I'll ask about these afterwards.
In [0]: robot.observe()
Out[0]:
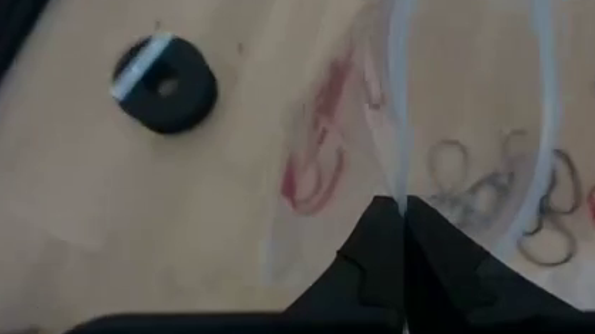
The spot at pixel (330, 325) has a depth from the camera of 0.04 m.
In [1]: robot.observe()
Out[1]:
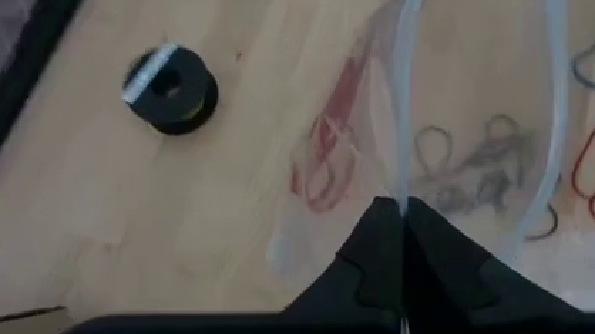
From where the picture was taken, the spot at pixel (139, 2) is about 0.44 m away.
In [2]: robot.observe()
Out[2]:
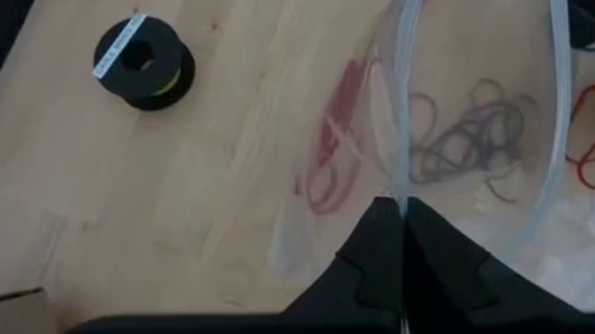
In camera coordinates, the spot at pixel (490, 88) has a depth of 0.37 m.
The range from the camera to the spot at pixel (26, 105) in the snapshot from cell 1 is 0.43 m.
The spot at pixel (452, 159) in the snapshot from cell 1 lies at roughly 0.36 m from the camera.
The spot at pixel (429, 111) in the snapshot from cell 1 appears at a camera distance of 0.37 m.
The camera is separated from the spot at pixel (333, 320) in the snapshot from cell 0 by 0.04 m.
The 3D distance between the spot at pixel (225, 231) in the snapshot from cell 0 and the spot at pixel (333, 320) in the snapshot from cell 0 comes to 0.32 m.
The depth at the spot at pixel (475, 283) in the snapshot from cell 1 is 0.06 m.
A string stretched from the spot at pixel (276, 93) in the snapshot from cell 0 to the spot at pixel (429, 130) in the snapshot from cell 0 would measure 0.12 m.
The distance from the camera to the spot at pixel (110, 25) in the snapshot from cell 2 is 0.41 m.
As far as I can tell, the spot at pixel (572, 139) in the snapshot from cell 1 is 0.36 m from the camera.
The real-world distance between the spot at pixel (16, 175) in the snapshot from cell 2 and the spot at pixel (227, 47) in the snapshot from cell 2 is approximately 0.19 m.
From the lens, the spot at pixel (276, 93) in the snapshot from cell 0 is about 0.37 m away.
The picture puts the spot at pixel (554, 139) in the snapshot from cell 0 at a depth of 0.35 m.
